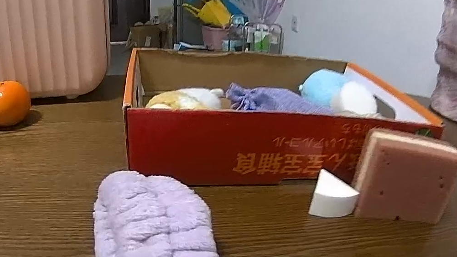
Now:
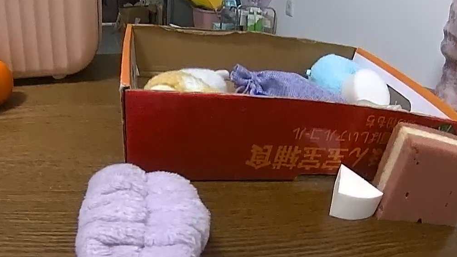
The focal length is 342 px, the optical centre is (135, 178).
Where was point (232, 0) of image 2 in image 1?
[240, 18]
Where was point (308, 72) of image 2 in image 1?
[301, 87]
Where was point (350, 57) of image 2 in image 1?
[342, 71]
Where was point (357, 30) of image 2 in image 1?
[359, 43]
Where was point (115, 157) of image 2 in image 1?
[120, 167]
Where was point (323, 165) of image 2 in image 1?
[304, 170]
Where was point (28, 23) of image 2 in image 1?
[43, 48]
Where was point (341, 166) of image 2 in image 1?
[321, 170]
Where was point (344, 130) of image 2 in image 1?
[321, 138]
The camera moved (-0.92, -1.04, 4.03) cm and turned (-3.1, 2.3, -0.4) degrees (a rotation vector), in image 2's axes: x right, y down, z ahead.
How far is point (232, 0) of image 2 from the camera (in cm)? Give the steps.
Match in image 1: (240, 18)
Lens distortion: too large to triangulate
Depth: about 200.8 cm
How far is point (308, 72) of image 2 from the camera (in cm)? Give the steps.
Match in image 1: (301, 87)
Lens distortion: too large to triangulate
Depth: about 39.0 cm
